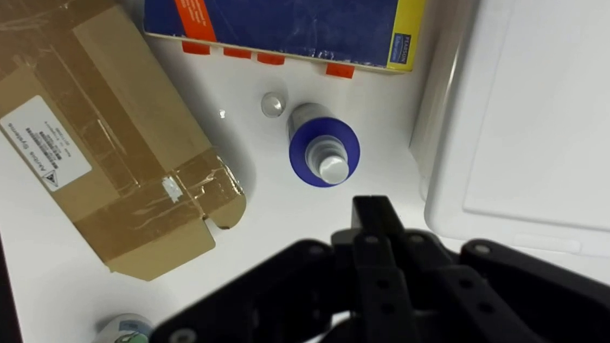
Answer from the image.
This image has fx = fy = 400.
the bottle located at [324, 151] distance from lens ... 24.8 cm
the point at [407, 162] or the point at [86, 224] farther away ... the point at [407, 162]
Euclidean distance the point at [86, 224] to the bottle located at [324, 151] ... 25.4 cm
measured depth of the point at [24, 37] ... 31.7 cm
